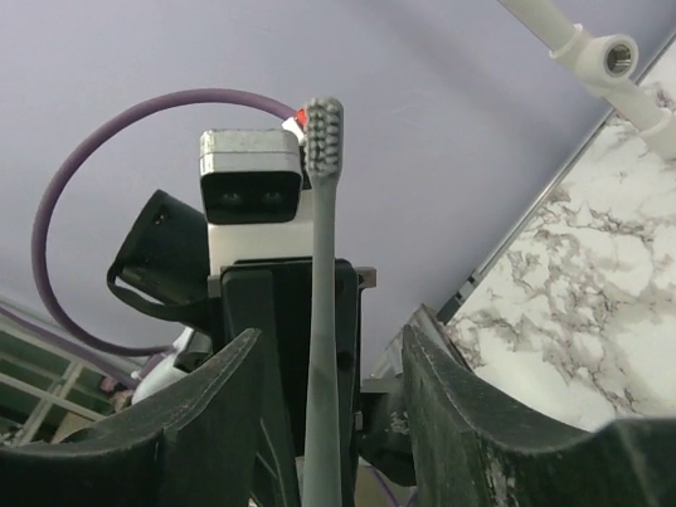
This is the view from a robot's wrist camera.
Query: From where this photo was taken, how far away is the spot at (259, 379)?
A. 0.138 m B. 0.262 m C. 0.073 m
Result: A
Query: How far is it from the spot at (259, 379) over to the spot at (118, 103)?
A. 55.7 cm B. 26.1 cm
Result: A
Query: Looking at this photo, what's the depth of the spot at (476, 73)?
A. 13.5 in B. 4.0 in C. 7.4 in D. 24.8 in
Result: D
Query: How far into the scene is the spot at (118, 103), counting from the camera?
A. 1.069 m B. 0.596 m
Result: B
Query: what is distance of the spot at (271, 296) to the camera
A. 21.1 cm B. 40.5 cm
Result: A
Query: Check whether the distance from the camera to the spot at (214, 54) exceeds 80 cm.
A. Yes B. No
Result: B
